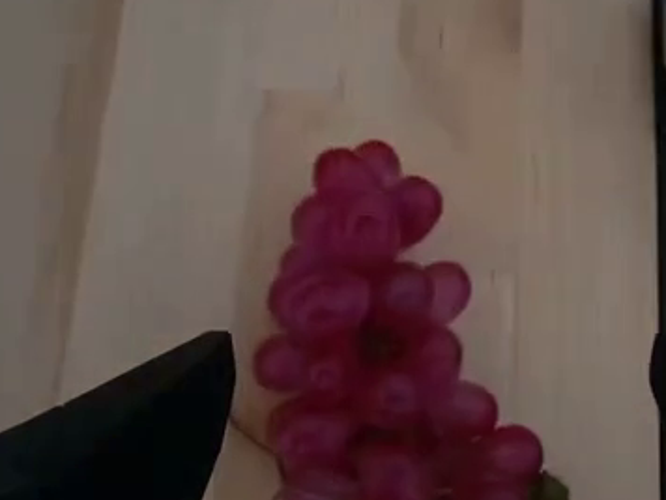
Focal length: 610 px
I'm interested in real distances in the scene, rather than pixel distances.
The vector from the spot at pixel (217,60) to the spot at pixel (622,238) has a length of 16.9 cm.
Looking at the spot at pixel (622,238) and the spot at pixel (100,311), the one further back is the spot at pixel (622,238).
The image puts the spot at pixel (477,454) at a depth of 17.0 cm.
The distance from the camera to the spot at pixel (227,62) is 22.0 cm.
The spot at pixel (217,60) is at a depth of 21.9 cm.
The 3D distance between the spot at pixel (601,306) and the spot at pixel (227,62) comes to 16.7 cm.
The spot at pixel (601,306) sits 22.6 cm from the camera.
